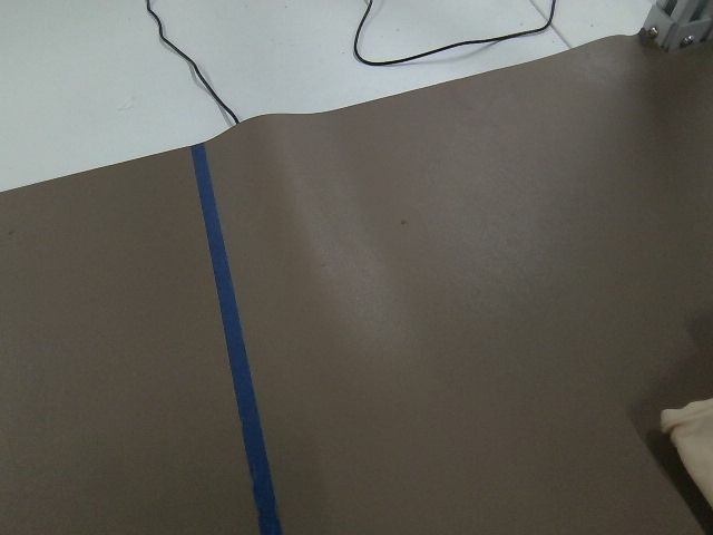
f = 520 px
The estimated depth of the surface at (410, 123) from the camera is 38cm.
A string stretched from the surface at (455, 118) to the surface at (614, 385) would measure 21cm.
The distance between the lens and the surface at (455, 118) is 38cm.
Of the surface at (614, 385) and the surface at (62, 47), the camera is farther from the surface at (62, 47).
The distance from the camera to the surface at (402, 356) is 29cm.
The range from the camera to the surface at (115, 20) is 65cm.
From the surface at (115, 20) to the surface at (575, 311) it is 65cm.
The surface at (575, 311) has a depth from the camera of 30cm.
